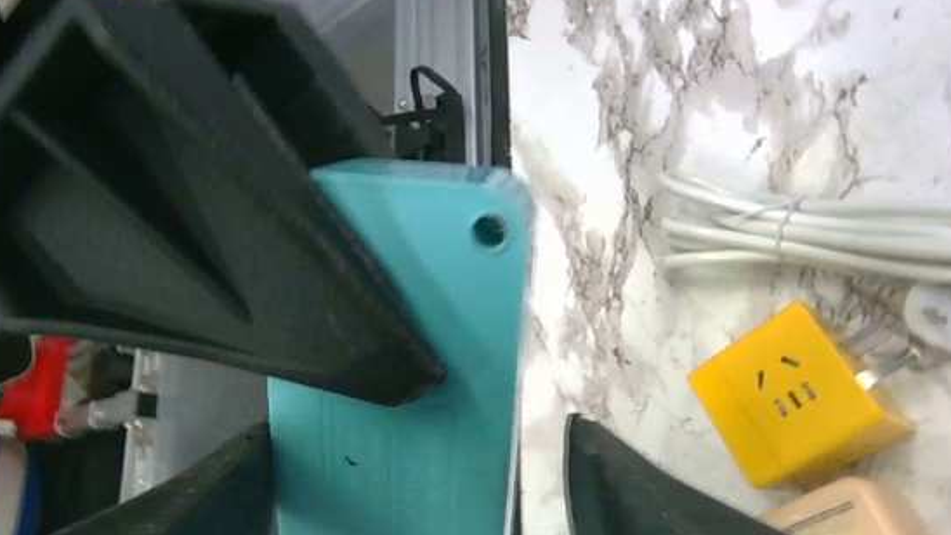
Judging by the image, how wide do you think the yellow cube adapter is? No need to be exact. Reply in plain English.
The span of the yellow cube adapter from edge to edge is 6cm.

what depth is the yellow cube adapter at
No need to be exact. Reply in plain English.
From the lens, the yellow cube adapter is about 27cm away.

